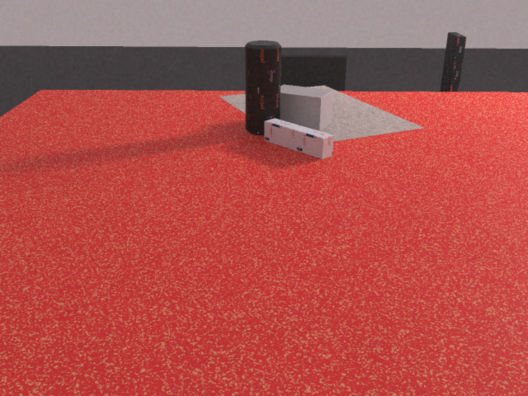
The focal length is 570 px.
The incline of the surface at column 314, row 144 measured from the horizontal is 90 deg.
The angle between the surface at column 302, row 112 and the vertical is 0 deg.
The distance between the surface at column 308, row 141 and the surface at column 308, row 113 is 11.4cm.
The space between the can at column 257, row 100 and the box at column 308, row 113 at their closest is 1.1cm.
